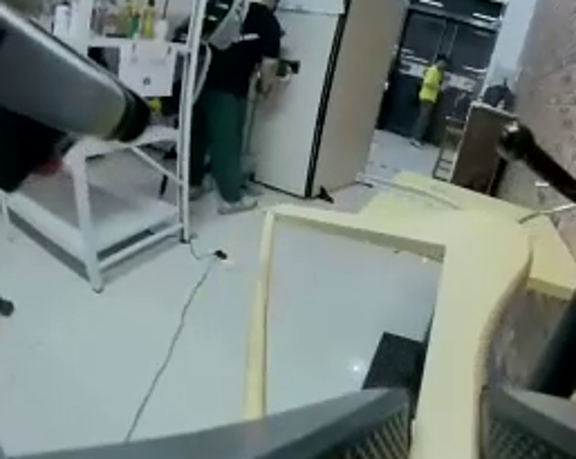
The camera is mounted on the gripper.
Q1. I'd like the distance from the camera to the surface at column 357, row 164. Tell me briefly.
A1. The range from the camera to the surface at column 357, row 164 is 329.7 centimeters.

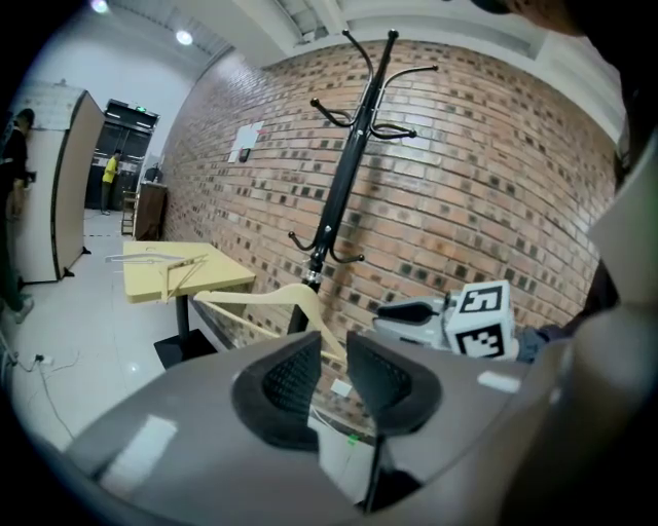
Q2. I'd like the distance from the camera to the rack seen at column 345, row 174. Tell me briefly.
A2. The range from the camera to the rack seen at column 345, row 174 is 33.8 centimeters.

